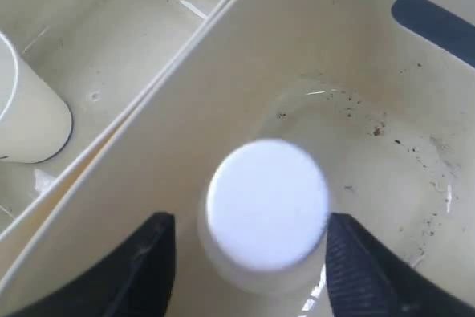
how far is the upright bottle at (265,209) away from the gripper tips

1.0 centimetres

